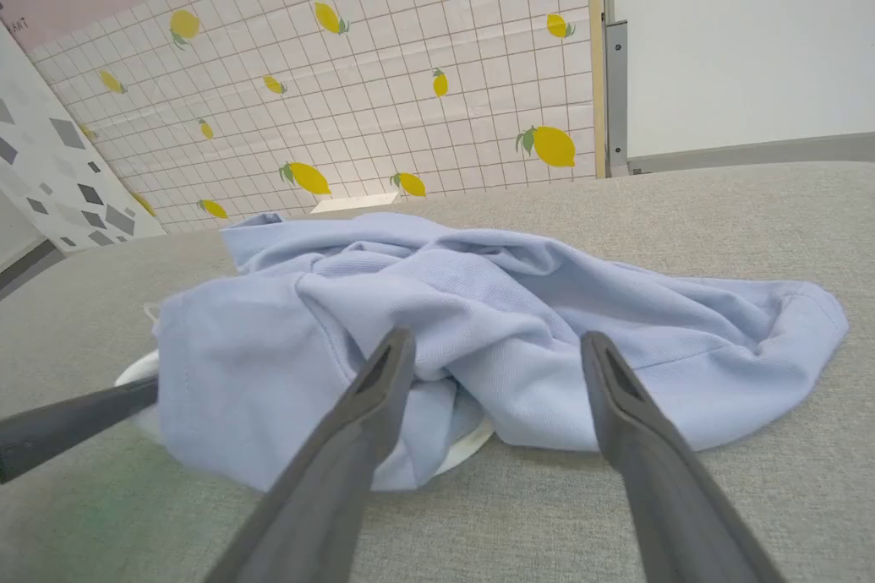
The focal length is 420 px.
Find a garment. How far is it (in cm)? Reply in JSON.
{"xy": [270, 335], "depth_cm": 16.4}
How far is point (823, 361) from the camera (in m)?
0.198
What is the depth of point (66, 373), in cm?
32.5
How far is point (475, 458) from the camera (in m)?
0.205
